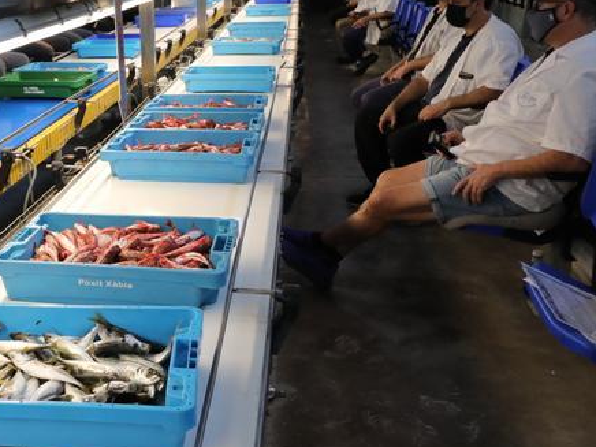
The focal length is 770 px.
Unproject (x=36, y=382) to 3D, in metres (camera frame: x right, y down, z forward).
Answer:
(-0.54, 0.33, 1.52)

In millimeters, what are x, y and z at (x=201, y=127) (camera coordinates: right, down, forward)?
(-470, -453, 3653)

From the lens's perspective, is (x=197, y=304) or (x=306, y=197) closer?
(x=197, y=304)

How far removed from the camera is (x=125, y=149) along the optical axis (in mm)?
3129

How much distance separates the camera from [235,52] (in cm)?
607

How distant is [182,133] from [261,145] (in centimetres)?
40

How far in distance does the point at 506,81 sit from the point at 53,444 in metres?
3.95

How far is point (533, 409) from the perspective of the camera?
3510 millimetres

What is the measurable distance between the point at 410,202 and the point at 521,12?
6834 mm

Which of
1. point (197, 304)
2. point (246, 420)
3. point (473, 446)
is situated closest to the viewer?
point (246, 420)

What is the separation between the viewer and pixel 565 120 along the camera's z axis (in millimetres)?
3546

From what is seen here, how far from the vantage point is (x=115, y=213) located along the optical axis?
254 centimetres

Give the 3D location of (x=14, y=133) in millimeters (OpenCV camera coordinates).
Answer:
(-1489, -480, 3846)

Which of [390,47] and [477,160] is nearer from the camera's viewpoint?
[477,160]

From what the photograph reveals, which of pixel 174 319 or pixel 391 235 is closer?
pixel 174 319

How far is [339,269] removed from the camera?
15.9 ft

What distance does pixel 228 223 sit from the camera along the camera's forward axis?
7.73 ft

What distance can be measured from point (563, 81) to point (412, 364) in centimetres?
141

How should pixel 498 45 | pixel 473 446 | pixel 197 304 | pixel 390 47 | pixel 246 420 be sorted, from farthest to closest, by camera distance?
pixel 390 47
pixel 498 45
pixel 473 446
pixel 197 304
pixel 246 420

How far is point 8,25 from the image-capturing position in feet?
7.39

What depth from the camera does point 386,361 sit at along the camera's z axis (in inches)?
151

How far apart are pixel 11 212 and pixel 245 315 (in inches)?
109

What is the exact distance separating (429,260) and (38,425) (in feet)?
12.8
